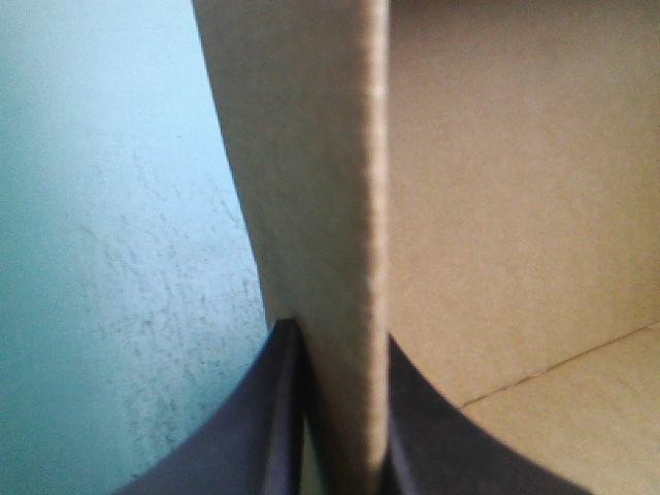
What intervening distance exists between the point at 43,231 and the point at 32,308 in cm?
6.0

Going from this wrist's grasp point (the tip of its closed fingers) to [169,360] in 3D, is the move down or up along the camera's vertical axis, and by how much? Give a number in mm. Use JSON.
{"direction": "down", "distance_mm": 63}

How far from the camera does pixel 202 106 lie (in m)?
0.475

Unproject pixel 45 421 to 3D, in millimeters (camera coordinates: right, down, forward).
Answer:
(-171, 122, 314)

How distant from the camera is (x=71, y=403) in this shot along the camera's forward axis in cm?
32.3

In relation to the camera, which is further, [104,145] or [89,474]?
[104,145]

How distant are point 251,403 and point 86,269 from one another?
0.329 m

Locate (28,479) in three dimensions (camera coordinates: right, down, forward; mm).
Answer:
(-172, 149, 297)

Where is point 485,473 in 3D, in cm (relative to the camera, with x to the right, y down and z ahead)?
(1.9, 3.0, 6.1)

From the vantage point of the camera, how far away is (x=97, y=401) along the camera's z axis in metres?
0.327

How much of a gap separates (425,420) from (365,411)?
0.012 metres

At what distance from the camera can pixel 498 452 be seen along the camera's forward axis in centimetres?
6.7

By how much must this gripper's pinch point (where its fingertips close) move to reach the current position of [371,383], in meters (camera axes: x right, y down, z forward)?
(0.006, -0.006, -0.038)

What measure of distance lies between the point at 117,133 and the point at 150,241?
10.9cm

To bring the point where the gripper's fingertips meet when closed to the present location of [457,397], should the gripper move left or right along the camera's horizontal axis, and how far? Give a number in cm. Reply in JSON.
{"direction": "right", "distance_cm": 5.4}

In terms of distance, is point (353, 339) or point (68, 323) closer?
point (353, 339)

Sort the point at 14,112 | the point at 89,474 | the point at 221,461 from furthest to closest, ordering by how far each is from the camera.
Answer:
the point at 14,112, the point at 89,474, the point at 221,461

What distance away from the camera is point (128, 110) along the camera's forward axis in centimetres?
45.1

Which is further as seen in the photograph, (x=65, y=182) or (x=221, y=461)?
(x=65, y=182)

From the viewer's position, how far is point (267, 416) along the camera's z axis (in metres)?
0.078

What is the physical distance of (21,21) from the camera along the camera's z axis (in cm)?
47.2

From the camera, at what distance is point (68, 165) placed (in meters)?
0.409

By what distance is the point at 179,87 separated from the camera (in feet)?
1.577

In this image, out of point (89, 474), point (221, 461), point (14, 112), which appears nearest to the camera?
point (221, 461)

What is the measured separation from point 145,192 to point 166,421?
0.179 meters

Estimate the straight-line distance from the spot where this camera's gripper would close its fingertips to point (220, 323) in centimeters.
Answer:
26.8
